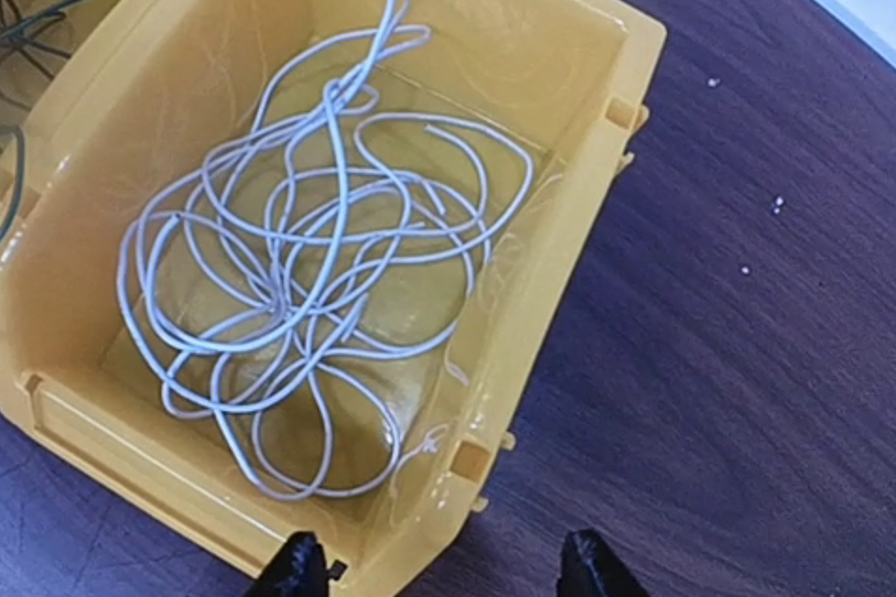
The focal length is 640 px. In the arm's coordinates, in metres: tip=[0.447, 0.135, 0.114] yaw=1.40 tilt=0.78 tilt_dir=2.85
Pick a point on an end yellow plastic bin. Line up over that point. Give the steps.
End yellow plastic bin: at (534, 51)
Spot straight below the gripper: (428, 545)
Error right in the image ~ 0.034 m
Error up in the image ~ 0.130 m
Image right, in the arm's axes = (cos(yaw), sin(yaw)) = (cos(1.40), sin(1.40)) = (0.170, 0.985)
Image up, in the arm's axes = (-sin(yaw), cos(yaw)) = (-0.985, 0.170)
Move = error right * image right + error up * image up = 0.034 * (0.170, 0.985) + 0.130 * (-0.985, 0.170) = (-0.122, 0.056) m
Goal = tip + move = (0.447, 0.135) + (-0.122, 0.056) = (0.325, 0.191) m
Distance to move = sqrt((-0.122)**2 + 0.056**2) = 0.134 m
Lined up before the move (within 0.02 m)? 0.134 >= 0.02, so no
